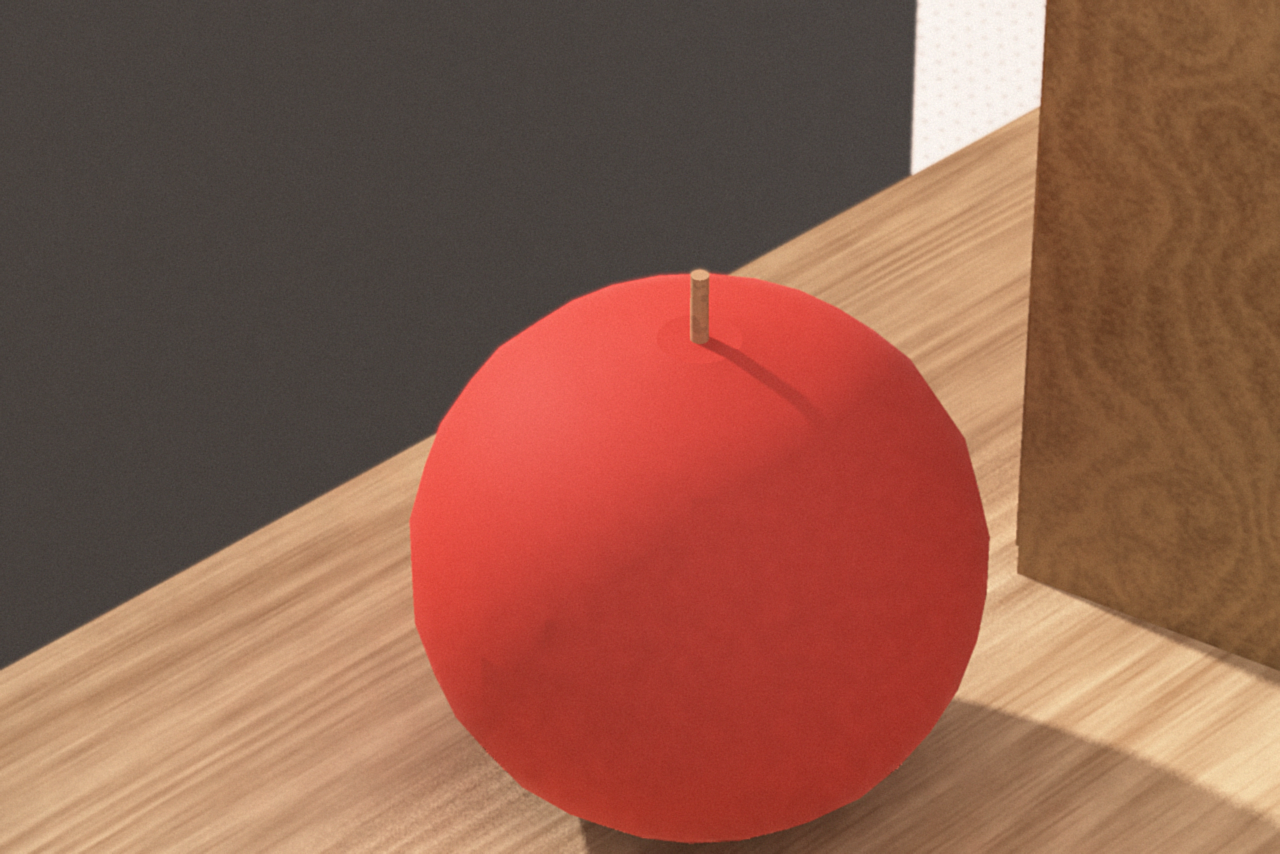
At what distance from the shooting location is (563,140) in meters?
1.11

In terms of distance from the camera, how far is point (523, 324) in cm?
113.1

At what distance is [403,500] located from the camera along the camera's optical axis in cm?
69.8

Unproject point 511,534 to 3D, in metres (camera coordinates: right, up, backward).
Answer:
(-0.017, -0.014, -0.596)

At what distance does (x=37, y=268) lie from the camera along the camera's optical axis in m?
1.00

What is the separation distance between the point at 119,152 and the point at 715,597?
444 mm

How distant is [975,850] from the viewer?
24.89 inches

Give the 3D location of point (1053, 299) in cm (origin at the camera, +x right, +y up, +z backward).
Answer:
(5.9, 1.8, -65.1)

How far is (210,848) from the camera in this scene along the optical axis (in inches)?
24.93

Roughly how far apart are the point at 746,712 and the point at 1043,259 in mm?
93

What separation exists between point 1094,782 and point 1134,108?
0.314ft

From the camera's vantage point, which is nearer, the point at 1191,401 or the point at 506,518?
the point at 506,518

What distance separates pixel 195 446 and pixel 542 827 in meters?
0.44

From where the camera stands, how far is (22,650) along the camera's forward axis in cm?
105.4

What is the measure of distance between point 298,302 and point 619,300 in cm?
46.0

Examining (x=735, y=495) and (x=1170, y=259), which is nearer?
(x=735, y=495)

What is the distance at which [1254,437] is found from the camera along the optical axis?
64.3 centimetres

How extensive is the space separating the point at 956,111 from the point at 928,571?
1602 millimetres

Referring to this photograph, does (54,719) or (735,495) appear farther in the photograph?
(54,719)

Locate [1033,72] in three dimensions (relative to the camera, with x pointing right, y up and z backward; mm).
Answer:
(191, 172, -2218)

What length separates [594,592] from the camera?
59.0 centimetres
